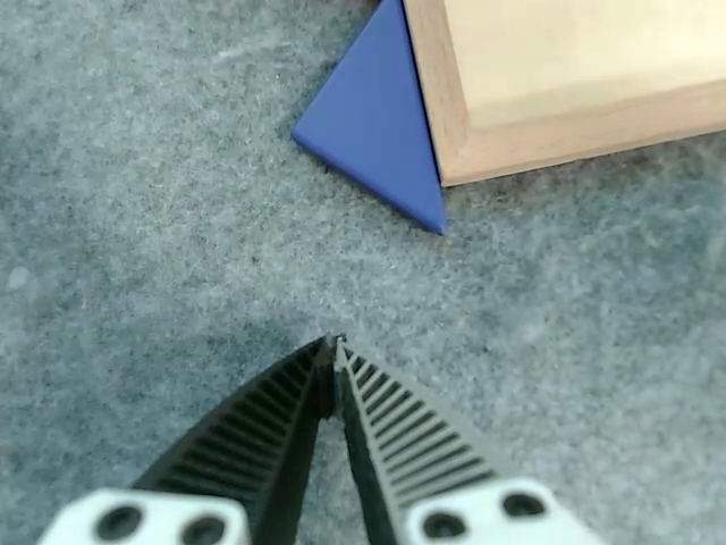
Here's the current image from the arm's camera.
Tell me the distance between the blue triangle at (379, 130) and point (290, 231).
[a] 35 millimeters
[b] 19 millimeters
[a]

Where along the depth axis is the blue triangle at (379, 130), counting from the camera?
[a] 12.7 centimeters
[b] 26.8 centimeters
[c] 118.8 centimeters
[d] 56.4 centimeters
[a]

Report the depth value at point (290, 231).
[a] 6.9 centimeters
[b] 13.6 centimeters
[b]

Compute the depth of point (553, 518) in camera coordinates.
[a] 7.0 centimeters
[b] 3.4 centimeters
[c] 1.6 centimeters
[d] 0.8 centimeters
[a]

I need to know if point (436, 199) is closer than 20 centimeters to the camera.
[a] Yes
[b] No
[a]

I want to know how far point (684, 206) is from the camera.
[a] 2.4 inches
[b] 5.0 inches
[b]

